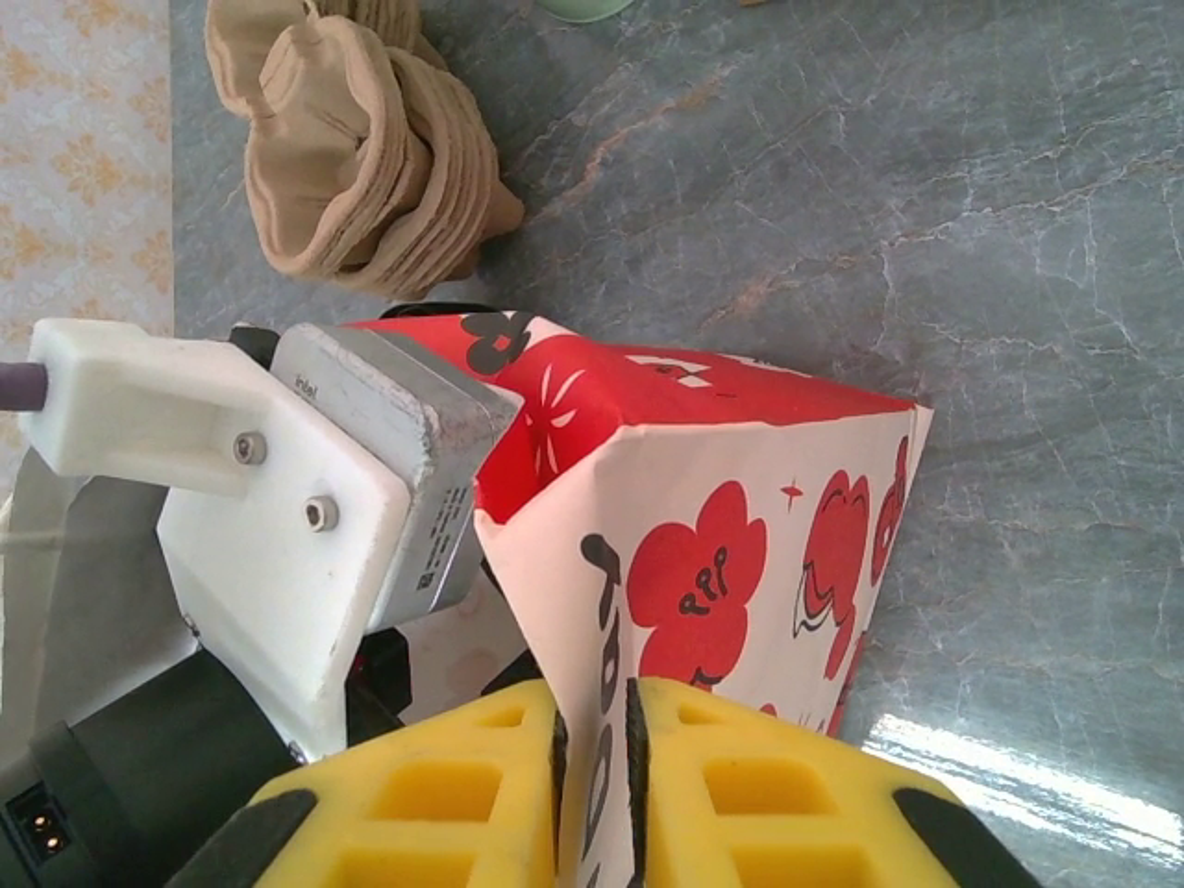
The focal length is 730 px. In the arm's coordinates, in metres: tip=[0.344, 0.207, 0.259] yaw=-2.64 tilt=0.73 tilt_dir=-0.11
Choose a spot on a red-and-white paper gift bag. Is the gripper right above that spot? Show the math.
Red-and-white paper gift bag: pixel (689, 509)
Going straight down, the gripper lands at: (602, 710)
Gap right in the image ≈ -0.002 m
Gap up in the image ≈ 0.023 m
Image right, in the arm's axes = (cos(yaw), sin(yaw)) = (cos(-2.64), sin(-2.64)) = (-0.877, -0.481)
Image up, in the arm's axes = (-sin(yaw), cos(yaw)) = (0.481, -0.877)
Move = gap right × image right + gap up × image up = -0.002 × (-0.877, -0.481) + 0.023 × (0.481, -0.877) = (0.013, -0.019) m
Goal = tip + move = (0.344, 0.207) + (0.013, -0.019) = (0.357, 0.188) m
Distance to move = √(0.013² + (-0.019)²) = 0.023 m
Lined up (within 0.02 m)? 0.023 ≥ 0.02, so no
